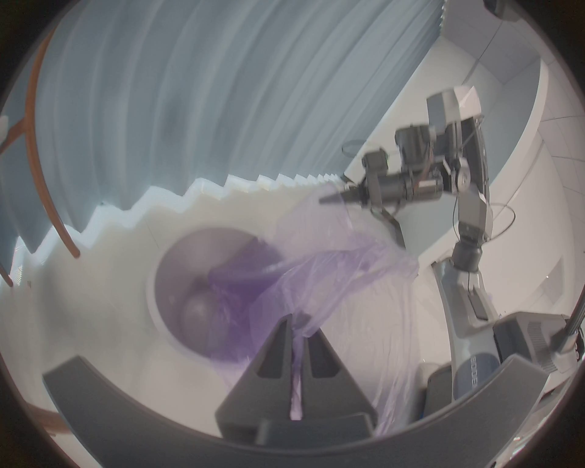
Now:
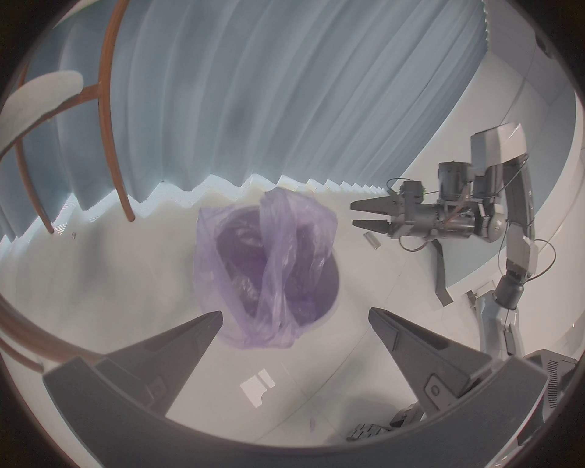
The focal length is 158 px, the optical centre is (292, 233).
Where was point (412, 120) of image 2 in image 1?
[361, 107]
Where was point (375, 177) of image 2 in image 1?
[329, 165]
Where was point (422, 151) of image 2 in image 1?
[373, 136]
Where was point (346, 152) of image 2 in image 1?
[296, 144]
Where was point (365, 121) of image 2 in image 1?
[313, 111]
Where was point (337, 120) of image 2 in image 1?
[283, 112]
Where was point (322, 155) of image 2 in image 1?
[270, 150]
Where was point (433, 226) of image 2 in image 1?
moved
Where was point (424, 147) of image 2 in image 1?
[374, 132]
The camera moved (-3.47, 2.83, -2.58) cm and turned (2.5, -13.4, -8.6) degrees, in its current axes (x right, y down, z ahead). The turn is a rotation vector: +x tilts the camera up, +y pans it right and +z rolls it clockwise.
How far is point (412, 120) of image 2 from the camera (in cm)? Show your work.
Same point in image 1: (361, 107)
Lens distortion: too large to triangulate
Depth ≈ 88.8 cm
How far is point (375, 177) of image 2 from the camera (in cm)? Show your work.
Same point in image 1: (329, 165)
Lens distortion: too large to triangulate
Depth ≈ 137.8 cm
